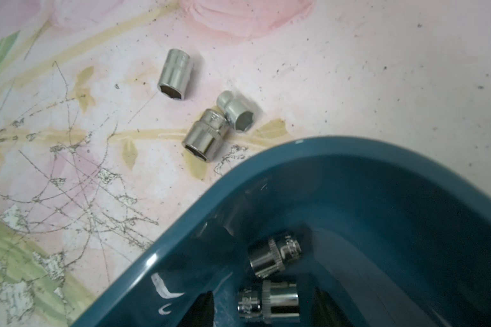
Q: From the camera, how far is the chrome socket located at (x=268, y=302)?
Options: 10 cm | 5 cm
A: 10 cm
